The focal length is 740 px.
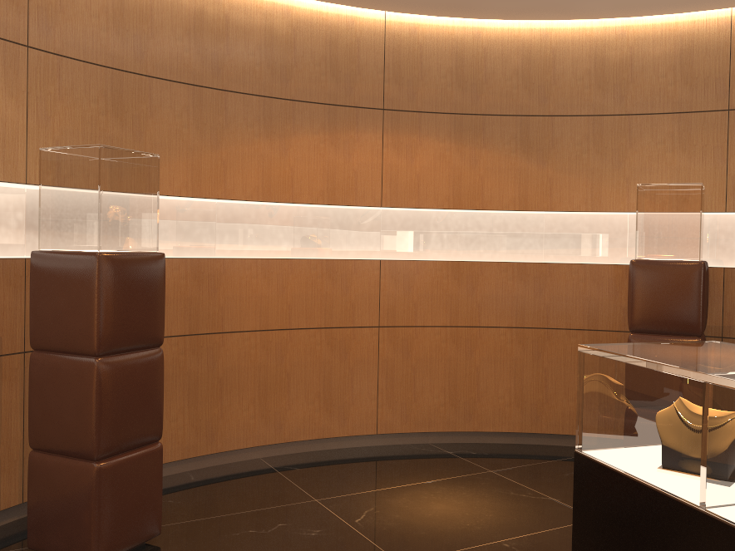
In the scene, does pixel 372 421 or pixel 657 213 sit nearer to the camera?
pixel 657 213

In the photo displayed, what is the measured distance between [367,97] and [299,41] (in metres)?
0.65

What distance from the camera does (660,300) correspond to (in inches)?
188

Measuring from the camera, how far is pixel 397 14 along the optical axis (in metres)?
5.60

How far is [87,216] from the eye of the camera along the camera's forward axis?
3.48 meters

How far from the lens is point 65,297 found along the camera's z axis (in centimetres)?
349

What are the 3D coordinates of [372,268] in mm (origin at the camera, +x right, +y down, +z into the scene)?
(35, -51, 5633)

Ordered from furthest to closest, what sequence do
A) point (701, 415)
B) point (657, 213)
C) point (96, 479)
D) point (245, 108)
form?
1. point (245, 108)
2. point (657, 213)
3. point (96, 479)
4. point (701, 415)

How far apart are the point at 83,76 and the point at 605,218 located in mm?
3818

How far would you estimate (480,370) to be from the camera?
229 inches

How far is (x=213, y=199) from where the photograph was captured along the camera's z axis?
16.5ft

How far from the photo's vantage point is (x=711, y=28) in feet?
17.5

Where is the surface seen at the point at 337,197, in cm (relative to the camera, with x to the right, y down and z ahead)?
(-23, -59, 551)

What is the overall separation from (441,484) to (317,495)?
834 mm

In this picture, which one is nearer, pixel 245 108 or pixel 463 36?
pixel 245 108

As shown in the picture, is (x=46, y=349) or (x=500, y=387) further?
(x=500, y=387)

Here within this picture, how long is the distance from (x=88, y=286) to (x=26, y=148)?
3.62 feet

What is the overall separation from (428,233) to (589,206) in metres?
1.27

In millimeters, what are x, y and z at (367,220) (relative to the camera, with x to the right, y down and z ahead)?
(-3, -418, 5609)

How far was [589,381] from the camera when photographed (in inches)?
98.8

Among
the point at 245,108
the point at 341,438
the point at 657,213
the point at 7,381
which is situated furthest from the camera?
the point at 341,438

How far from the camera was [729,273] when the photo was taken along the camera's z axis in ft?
17.5

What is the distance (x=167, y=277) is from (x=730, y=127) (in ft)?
13.5
